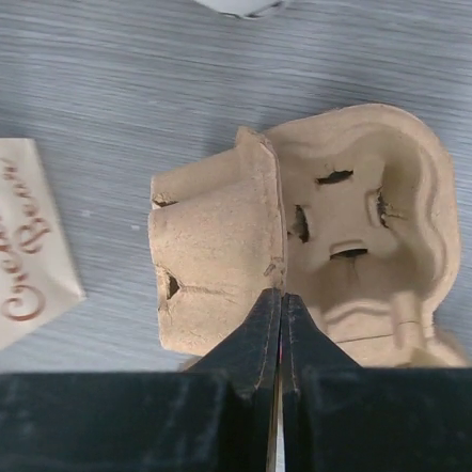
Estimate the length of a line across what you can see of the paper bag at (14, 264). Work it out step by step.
True size ≈ 12.7 cm
Edge pixels: (14, 139), (14, 341)
Apparent size = 341 - 139 = 202 px
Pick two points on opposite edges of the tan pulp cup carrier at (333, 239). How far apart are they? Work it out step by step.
True size ≈ 11.9 cm
Edge pixels: (151, 251), (458, 232)
Apparent size = √((458 - 151)² + (251 - 232)²) = 308 px
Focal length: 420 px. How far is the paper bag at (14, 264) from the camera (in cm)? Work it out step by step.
Distance from the camera = focal length × true size / apparent size = 420 × 12.7 / 202 = 26.4 cm
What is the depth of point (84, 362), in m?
0.305
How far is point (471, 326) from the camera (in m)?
0.257
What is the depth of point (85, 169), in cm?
26.2
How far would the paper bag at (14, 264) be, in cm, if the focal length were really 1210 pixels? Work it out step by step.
Distance from the camera = focal length × true size / apparent size = 1210 × 12.7 / 202 = 76.1 cm
